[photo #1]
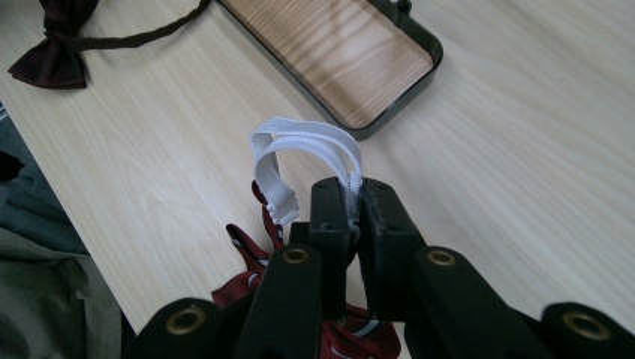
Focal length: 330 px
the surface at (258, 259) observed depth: 24.8 centimetres
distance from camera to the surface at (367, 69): 26.8 centimetres
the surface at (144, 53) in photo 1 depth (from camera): 31.1 centimetres
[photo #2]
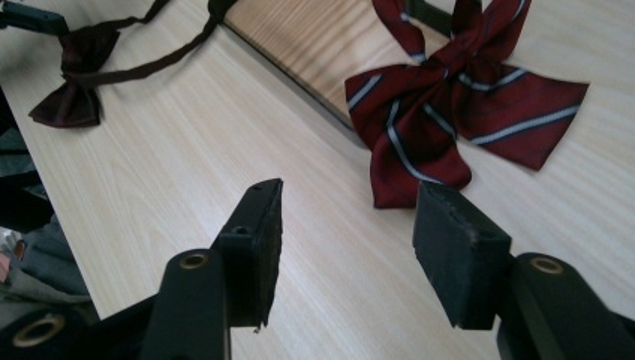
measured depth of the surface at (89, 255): 26.7 centimetres
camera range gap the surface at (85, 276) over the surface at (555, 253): 8.3 centimetres
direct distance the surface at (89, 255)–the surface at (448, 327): 27.6 centimetres
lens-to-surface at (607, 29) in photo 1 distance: 25.7 centimetres
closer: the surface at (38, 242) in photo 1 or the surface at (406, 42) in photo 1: the surface at (406, 42) in photo 1
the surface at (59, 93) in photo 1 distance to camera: 31.6 centimetres
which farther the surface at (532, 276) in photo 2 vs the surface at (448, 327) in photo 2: the surface at (448, 327) in photo 2
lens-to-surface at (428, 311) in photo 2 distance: 18.7 centimetres
